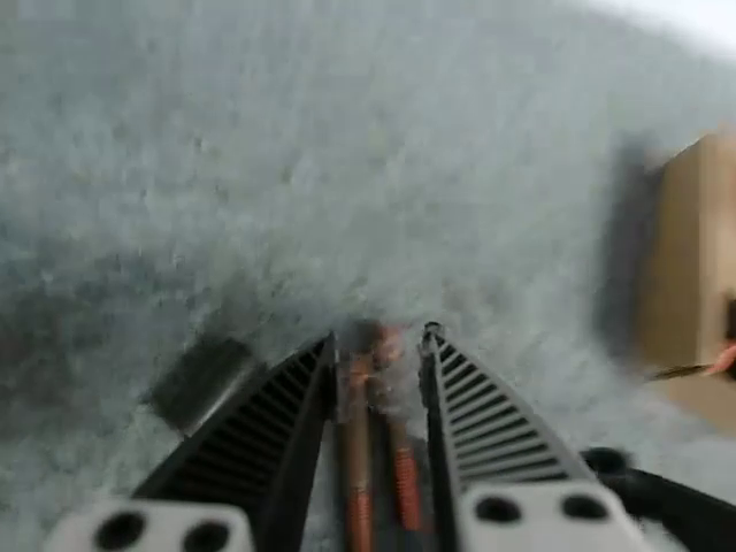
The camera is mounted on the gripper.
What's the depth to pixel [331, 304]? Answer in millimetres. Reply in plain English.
Around 214mm.
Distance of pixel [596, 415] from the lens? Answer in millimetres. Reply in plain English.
The camera is 240mm from pixel [596, 415].
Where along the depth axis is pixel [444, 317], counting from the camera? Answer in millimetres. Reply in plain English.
It's about 232mm away.
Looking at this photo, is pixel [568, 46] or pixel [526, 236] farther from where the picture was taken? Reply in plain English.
Pixel [568, 46] is more distant.
